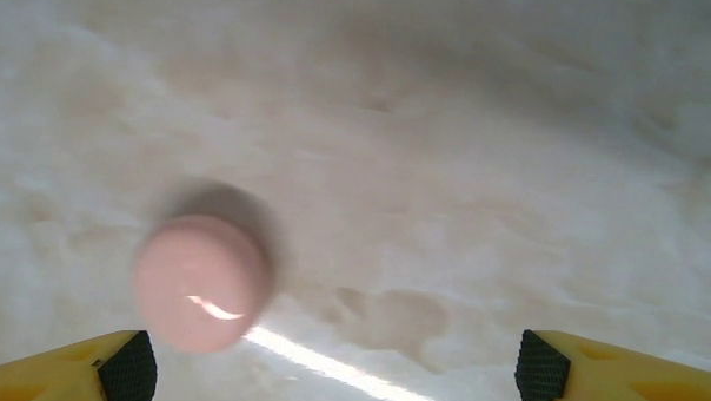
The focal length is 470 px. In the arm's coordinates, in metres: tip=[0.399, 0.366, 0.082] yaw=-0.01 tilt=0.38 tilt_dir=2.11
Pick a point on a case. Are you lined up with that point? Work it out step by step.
Case: at (201, 283)
Spot straight below the gripper: (377, 253)
Gap right in the image ≈ -0.061 m
Gap up in the image ≈ -0.011 m
Image right, in the arm's axes = (cos(yaw), sin(yaw)) = (cos(-0.01), sin(-0.01)) = (1.000, -0.010)
Image up, in the arm's axes = (-sin(yaw), cos(yaw)) = (0.010, 1.000)
Move = gap right × image right + gap up × image up = -0.061 × (1.000, -0.010) + (-0.011) × (0.010, 1.000) = (-0.061, -0.010) m
New position = tip + move = (0.399, 0.366) + (-0.061, -0.010) = (0.338, 0.356) m
Length of the move = √((-0.061)² + (-0.010)²) = 0.062 m
Lined up (within 0.02 m)? 0.062 ≥ 0.02, so no
